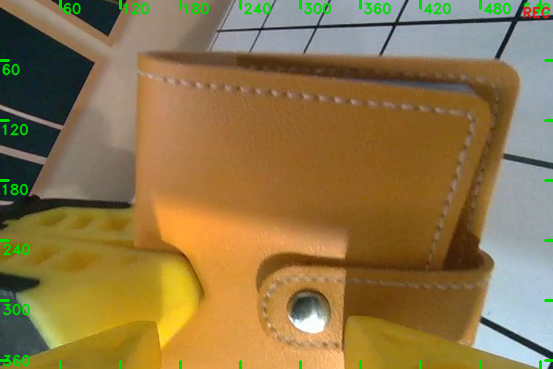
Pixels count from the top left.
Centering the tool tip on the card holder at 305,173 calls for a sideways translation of 12 millimeters to the right.
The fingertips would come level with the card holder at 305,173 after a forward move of 12 millimeters.
